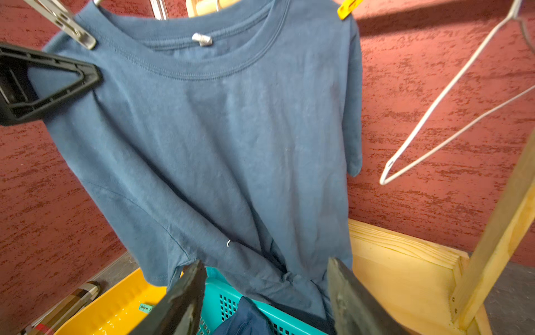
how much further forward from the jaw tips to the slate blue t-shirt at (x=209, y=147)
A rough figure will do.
around 0.16 metres
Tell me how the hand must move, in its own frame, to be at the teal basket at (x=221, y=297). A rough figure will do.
0.08 metres to the left, 0.29 metres down, 0.16 metres forward
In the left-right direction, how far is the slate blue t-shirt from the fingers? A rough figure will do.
0.07 metres to the left
